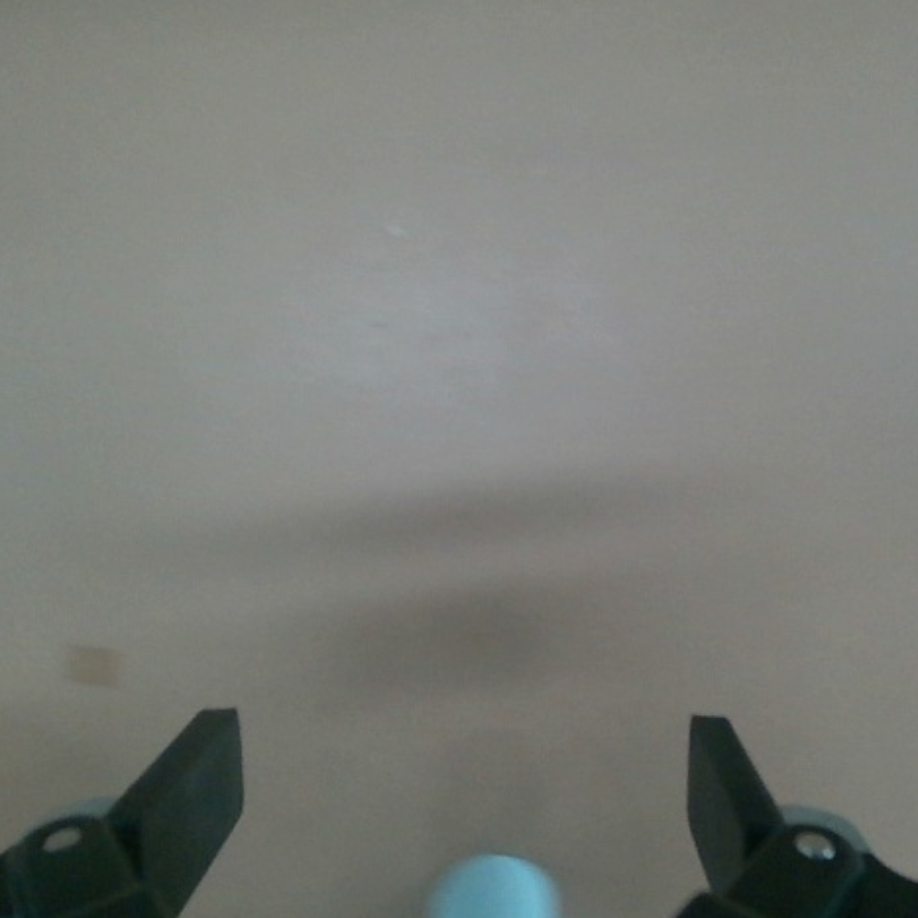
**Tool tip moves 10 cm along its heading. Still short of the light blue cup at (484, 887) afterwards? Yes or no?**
yes

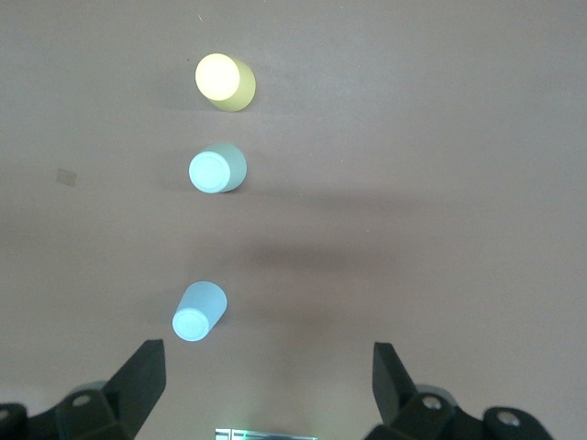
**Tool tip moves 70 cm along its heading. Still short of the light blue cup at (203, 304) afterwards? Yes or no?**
no

